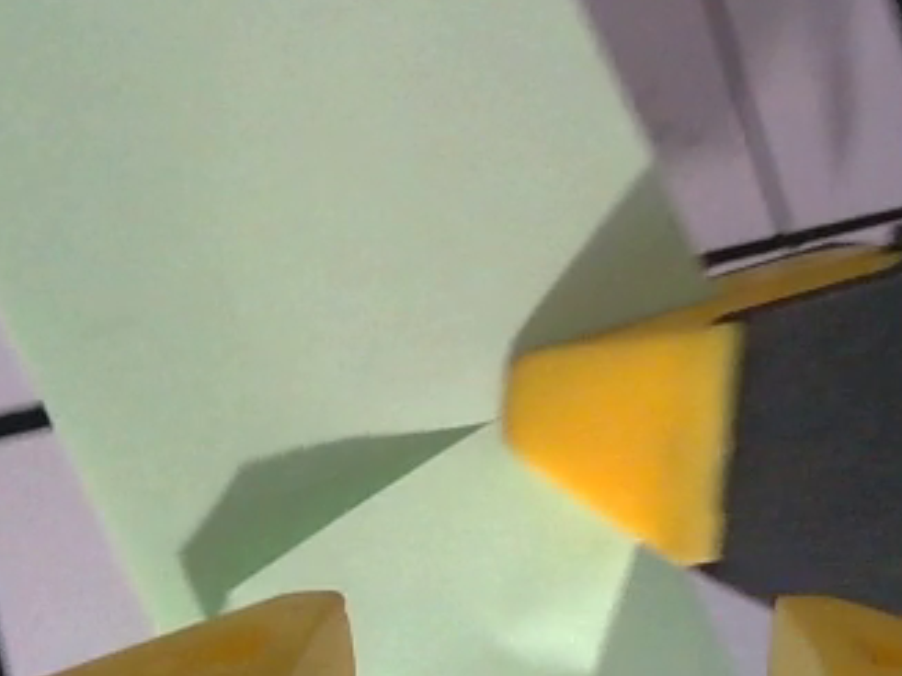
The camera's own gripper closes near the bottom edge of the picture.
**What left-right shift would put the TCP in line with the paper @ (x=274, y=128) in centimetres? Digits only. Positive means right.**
-4.6

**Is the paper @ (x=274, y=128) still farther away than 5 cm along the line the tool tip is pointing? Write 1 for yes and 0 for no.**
1

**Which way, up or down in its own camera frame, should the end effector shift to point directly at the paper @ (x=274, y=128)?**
up

